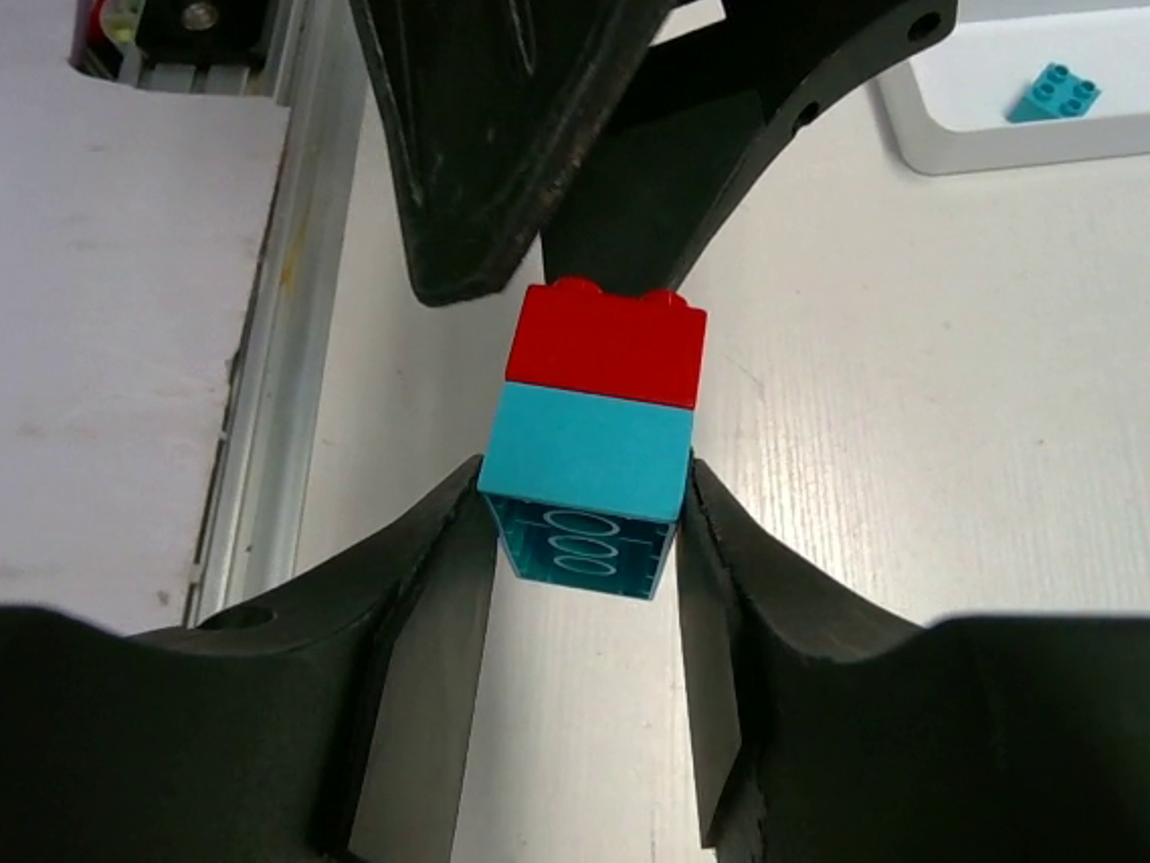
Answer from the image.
Q: Where would you grab the small teal brick at <1058, 96>, its right or left side, to pull it in toward the middle of the image?
A: Left
Q: To move the view from the small red plastic lego brick at <595, 342> over to the small teal brick at <1058, 96>, should the frame pan left or right?
A: Right
